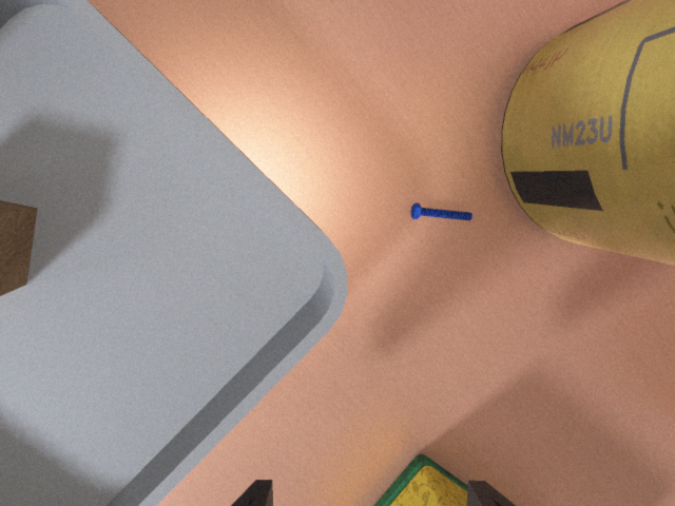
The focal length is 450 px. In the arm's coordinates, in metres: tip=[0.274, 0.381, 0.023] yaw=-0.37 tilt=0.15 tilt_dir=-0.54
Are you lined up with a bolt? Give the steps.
Bolt: at (439, 213)
Going straight down, the gripper lands at: (345, 422)
Offset right in the picture ≈ 0.030 m
Offset up in the picture ≈ 0.074 m
Picture right, in the arm's axes = (cos(yaw), sin(yaw)) = (cos(-0.37), sin(-0.37)) = (0.932, -0.362)
Picture up, in the arm's axes = (-sin(yaw), cos(yaw)) = (0.362, 0.932)
Move = offset right * picture right + offset up * picture up = 0.030 * (0.932, -0.362) + 0.074 * (0.362, 0.932) = (0.055, 0.058) m
Goal = tip + move = (0.274, 0.381) + (0.055, 0.058) = (0.329, 0.439) m
Length of the move = sqrt(0.055^2 + 0.058^2) = 0.080 m
Lined up (within 0.02 m)? 0.080 >= 0.02, so no
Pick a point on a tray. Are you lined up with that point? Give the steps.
Tray: at (136, 270)
Going straight down, the gripper lands at: (345, 422)
Offset right in the picture ≈ -0.066 m
Offset up in the picture ≈ 0.058 m
Picture right, in the arm's axes = (cos(yaw), sin(yaw)) = (cos(-0.37), sin(-0.37)) = (0.932, -0.362)
Picture up, in the arm's axes = (-sin(yaw), cos(yaw)) = (0.362, 0.932)
Move = offset right * picture right + offset up * picture up = -0.066 * (0.932, -0.362) + 0.058 * (0.362, 0.932) = (-0.041, 0.078) m
Goal = tip + move = (0.274, 0.381) + (-0.041, 0.078) = (0.233, 0.459) m
Length of the move = sqrt((-0.041)^2 + 0.078^2) = 0.088 m
Lined up (within 0.02 m)? 0.088 >= 0.02, so no
